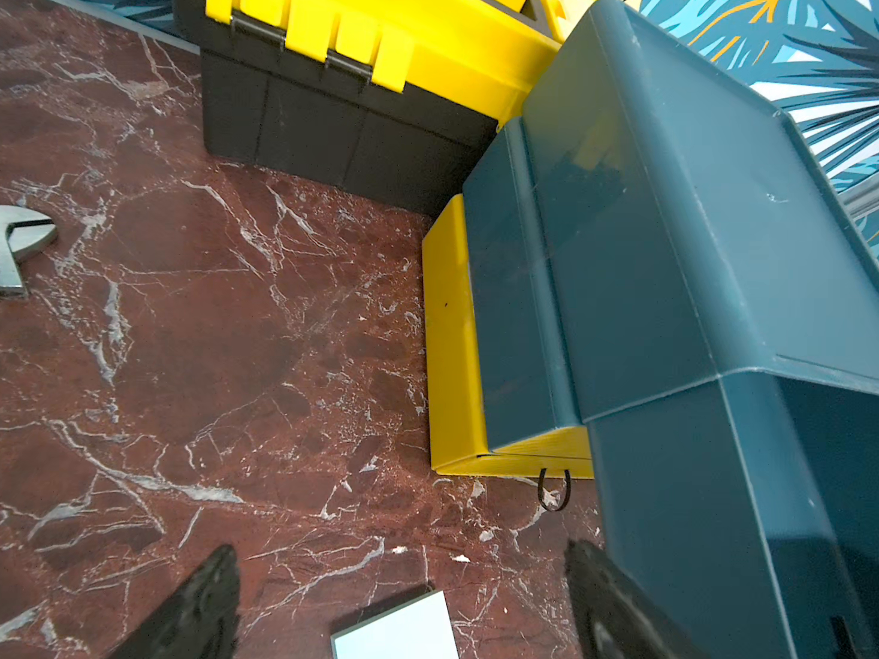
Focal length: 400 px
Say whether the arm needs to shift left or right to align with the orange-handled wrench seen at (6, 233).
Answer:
left
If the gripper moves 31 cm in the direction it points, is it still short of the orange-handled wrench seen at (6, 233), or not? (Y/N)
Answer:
N
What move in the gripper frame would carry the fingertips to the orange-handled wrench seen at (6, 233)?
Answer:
24.3 cm to the left, 2.7 cm up and 18.3 cm forward
